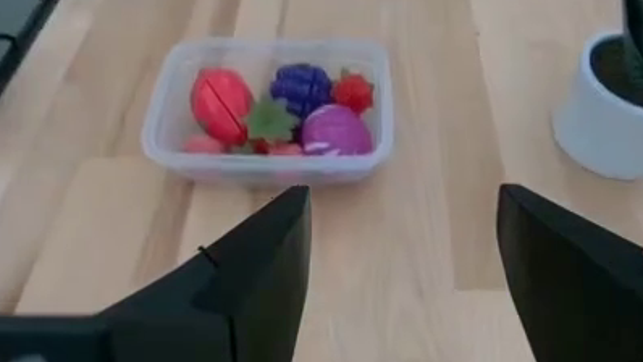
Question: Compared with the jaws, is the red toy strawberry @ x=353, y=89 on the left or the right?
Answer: Left

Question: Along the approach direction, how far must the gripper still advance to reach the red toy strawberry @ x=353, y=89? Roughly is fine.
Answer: 29 centimetres

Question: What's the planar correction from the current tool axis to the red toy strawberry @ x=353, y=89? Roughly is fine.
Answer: Left by 1 centimetre; down by 6 centimetres

